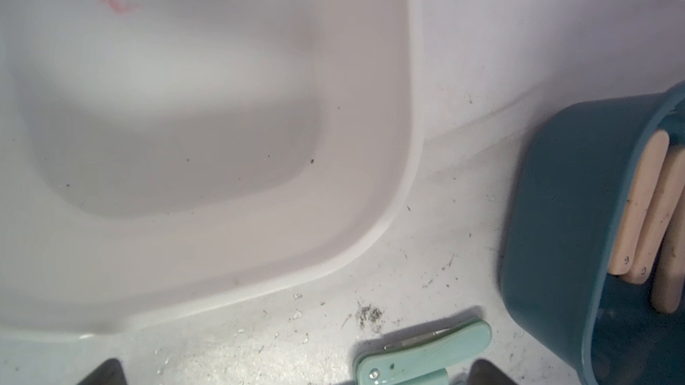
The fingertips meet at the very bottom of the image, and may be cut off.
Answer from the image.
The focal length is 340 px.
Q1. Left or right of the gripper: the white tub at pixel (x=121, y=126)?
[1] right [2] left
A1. [2] left

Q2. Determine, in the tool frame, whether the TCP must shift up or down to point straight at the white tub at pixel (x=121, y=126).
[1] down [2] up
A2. [2] up

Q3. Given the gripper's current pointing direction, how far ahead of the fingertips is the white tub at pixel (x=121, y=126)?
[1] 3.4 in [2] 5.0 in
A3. [1] 3.4 in

